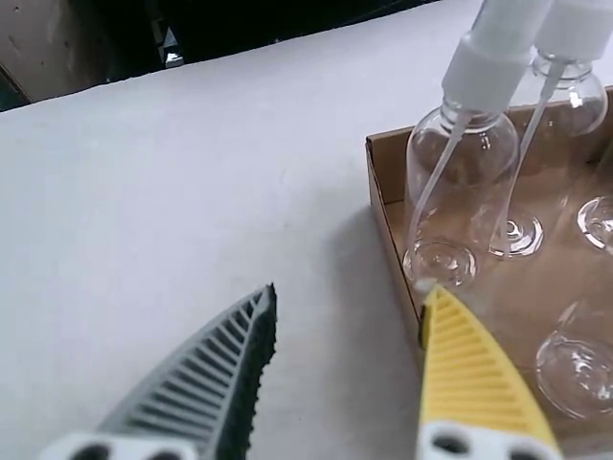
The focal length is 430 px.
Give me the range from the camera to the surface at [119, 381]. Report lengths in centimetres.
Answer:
Around 21.8 centimetres
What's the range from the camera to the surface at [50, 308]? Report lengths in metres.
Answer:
Around 0.254 metres
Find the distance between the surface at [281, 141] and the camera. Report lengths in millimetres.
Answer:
Around 321 millimetres
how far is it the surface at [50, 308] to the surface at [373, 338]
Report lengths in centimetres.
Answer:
Around 18.7 centimetres
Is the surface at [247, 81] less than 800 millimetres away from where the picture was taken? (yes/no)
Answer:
Yes
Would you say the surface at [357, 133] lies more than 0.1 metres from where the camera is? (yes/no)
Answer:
Yes
